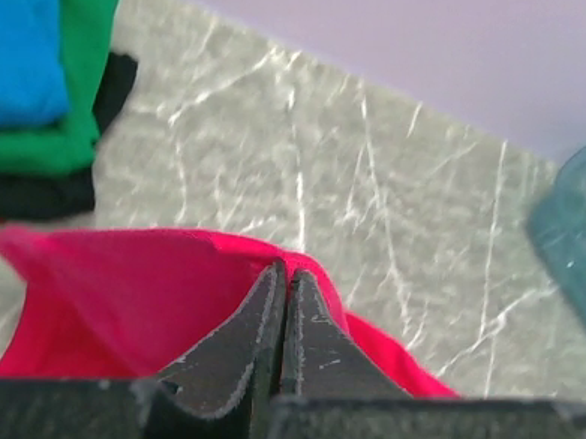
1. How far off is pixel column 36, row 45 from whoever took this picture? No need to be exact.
~41 cm
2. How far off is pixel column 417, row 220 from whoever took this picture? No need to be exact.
~67 cm
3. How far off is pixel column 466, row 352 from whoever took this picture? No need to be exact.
~63 cm
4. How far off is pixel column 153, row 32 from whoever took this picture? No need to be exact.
~60 cm
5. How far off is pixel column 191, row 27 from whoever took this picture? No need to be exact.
~63 cm
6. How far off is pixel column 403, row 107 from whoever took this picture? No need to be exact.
~74 cm
